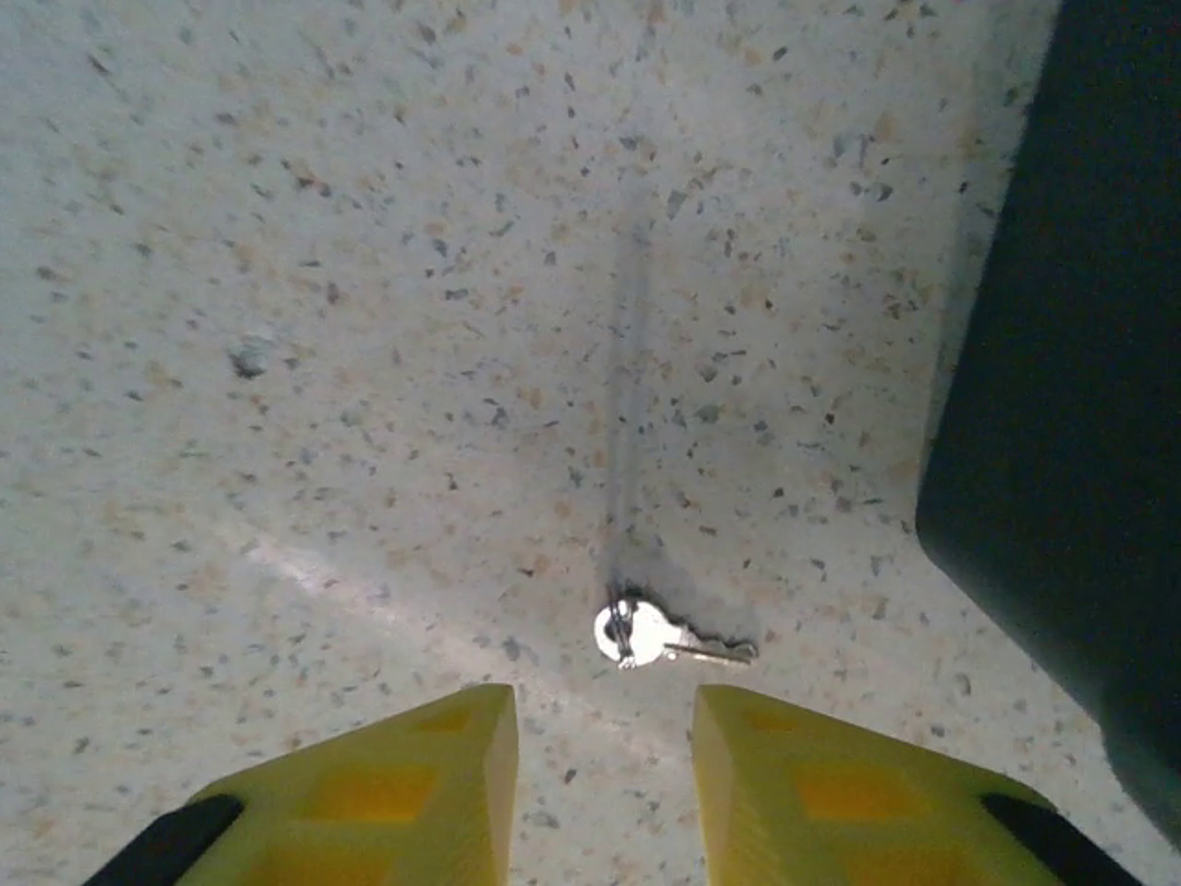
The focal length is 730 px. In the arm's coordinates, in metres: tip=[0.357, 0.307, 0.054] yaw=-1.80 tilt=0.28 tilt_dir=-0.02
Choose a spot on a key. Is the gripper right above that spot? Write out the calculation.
Key: pixel (637, 634)
Spot straight below the gripper: (616, 594)
Offset right in the image: about 0.005 m
Offset up in the image: about -0.007 m
Image right, in the arm's axes = (cos(yaw), sin(yaw)) = (cos(-1.80), sin(-1.80)) = (-0.227, -0.974)
Image up, in the arm's axes = (-sin(yaw), cos(yaw)) = (0.974, -0.227)
Move = offset right * image right + offset up * image up = 0.005 * (-0.227, -0.974) + (-0.007) * (0.974, -0.227) = (-0.008, -0.003) m
New position = tip + move = (0.357, 0.307) + (-0.008, -0.003) = (0.349, 0.304) m
Distance to move = sqrt((-0.008)^2 + (-0.003)^2) = 0.009 m
Lined up (within 0.02 m)? 0.009 < 0.02, so yes
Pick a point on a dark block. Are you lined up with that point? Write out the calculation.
Dark block: pixel (1071, 407)
Spot straight below the gripper: (616, 594)
Offset right in the image: about 0.055 m
Offset up in the image: about 0.041 m
Image right, in the arm's axes = (cos(yaw), sin(yaw)) = (cos(-1.80), sin(-1.80)) = (-0.227, -0.974)
Image up, in the arm's axes = (-sin(yaw), cos(yaw)) = (0.974, -0.227)
Move = offset right * image right + offset up * image up = 0.055 * (-0.227, -0.974) + 0.041 * (0.974, -0.227) = (0.027, -0.063) m
New position = tip + move = (0.357, 0.307) + (0.027, -0.063) = (0.384, 0.244) m
Distance to move = sqrt(0.027^2 + (-0.063)^2) = 0.069 m
Lined up (within 0.02 m)? 0.069 >= 0.02, so no
